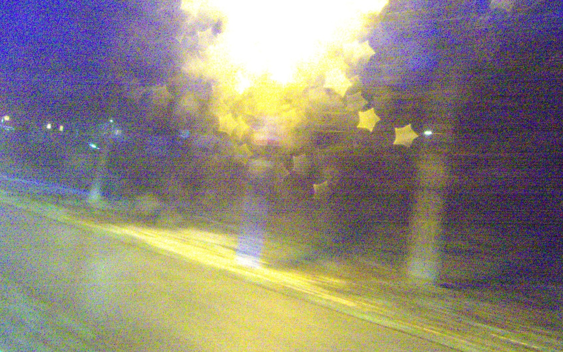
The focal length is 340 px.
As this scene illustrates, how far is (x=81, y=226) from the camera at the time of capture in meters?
7.49

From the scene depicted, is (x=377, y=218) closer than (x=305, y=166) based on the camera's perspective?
Yes

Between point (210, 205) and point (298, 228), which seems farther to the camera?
point (210, 205)

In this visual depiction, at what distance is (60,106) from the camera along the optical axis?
1215 cm

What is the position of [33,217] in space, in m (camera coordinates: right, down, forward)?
(-5.79, 0.94, 7.77)

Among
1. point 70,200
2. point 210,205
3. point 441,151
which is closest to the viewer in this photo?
point 441,151

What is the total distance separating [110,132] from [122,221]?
15.6ft

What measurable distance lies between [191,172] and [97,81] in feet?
45.5

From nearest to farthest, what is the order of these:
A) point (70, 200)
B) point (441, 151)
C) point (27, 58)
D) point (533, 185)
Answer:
1. point (441, 151)
2. point (533, 185)
3. point (27, 58)
4. point (70, 200)

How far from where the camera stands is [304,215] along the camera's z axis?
37.8 ft

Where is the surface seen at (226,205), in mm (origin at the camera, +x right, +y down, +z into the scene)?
(-2464, 1246, 15046)

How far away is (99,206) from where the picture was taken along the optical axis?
12557 mm

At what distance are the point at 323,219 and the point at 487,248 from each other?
450 cm

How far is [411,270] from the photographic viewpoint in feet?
26.1

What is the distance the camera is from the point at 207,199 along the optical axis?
16.9 meters

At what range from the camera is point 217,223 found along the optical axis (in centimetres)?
1212

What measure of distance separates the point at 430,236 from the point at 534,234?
360 cm

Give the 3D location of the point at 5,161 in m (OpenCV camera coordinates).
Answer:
(-29.65, -1.52, 35.84)

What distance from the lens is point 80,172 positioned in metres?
32.5

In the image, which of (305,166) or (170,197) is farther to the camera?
(170,197)

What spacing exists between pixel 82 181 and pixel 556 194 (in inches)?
1383

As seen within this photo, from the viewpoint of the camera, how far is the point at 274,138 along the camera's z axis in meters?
6.00

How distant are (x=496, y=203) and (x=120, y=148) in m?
35.5
